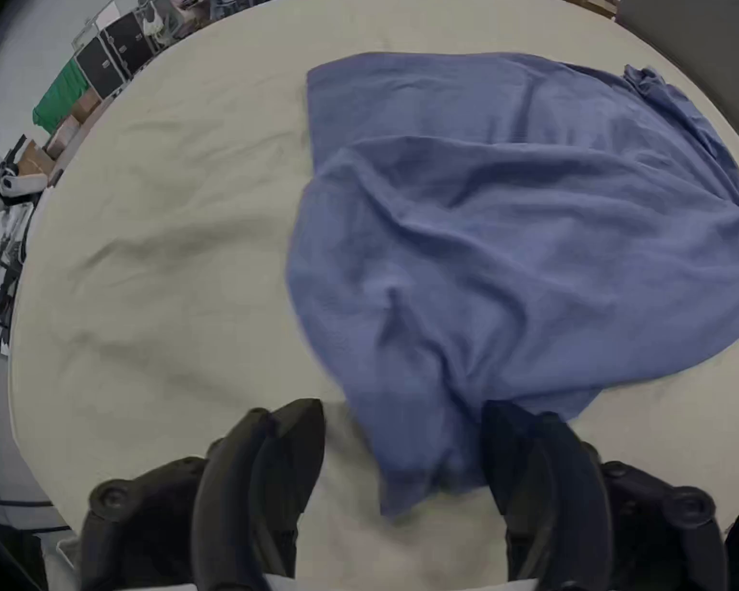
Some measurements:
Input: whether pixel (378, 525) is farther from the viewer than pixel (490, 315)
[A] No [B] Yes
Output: A
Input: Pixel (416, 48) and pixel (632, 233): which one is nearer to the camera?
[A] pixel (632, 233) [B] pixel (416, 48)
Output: A
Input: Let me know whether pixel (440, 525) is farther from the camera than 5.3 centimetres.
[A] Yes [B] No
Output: A
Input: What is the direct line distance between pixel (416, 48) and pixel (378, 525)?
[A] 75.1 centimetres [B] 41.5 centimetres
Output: B
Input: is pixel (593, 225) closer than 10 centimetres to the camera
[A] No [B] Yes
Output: A
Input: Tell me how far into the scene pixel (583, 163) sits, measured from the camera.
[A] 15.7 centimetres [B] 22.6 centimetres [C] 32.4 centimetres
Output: A
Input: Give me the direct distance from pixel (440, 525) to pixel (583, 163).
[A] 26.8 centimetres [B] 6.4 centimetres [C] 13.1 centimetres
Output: A
